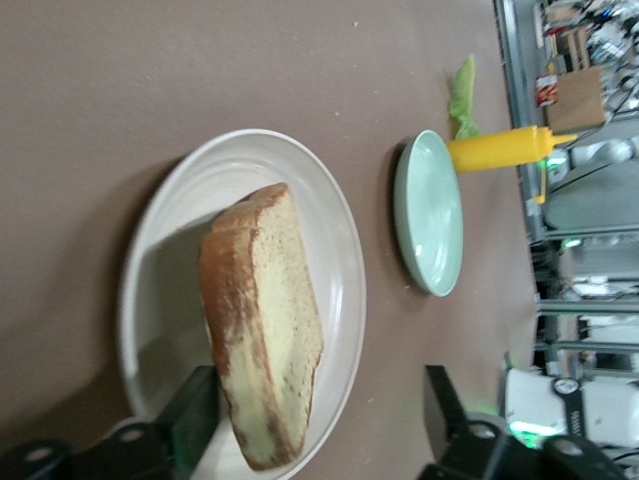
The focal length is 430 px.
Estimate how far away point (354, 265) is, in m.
0.340
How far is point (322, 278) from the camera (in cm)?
32.2
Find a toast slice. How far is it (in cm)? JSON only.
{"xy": [265, 333], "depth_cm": 16.7}
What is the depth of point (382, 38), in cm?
49.9
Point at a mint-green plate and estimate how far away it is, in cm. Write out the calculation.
Pixel: (428, 200)
Endpoints: (418, 135), (438, 295)
Span in the image = sqrt((438 - 418)^2 + (295 - 135)^2) = 161 px
Real span: about 19.4 cm
Distance from the camera = focal length * real span / span in the image = 430 * 19.4 / 161 = 51.8 cm
